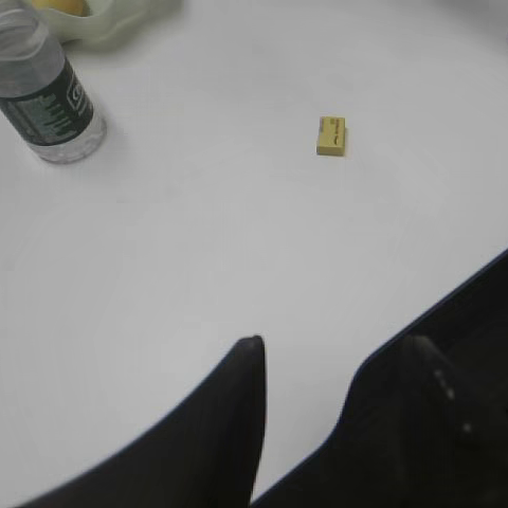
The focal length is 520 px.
wrist-cam gripper alignment to the eraser seen at (332, 127):
right: 0.6 centimeters / up: 0.4 centimeters
the bottle seen at (29, 78) left/right of gripper:
left
the eraser seen at (332, 127) approach depth from the jaw tips:
32.4 centimeters
